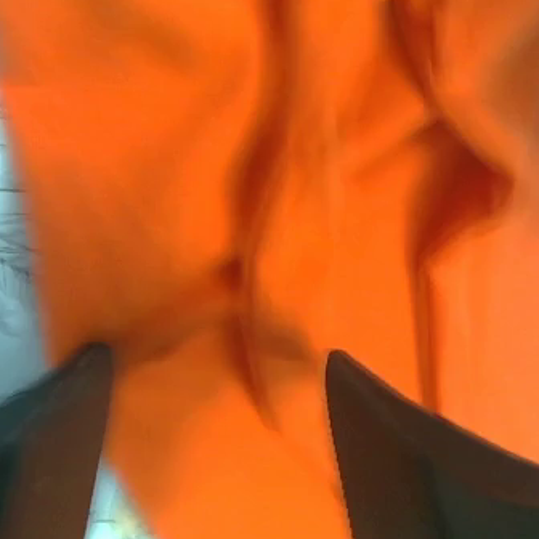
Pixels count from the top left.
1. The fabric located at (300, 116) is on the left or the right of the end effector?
Right, as far as I can tell.
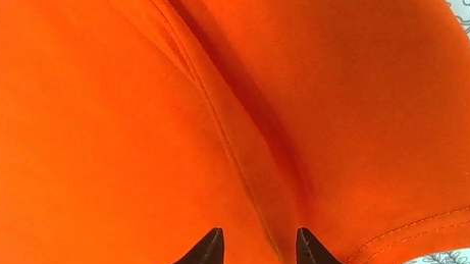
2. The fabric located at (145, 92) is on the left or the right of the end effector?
Left, as far as I can tell.
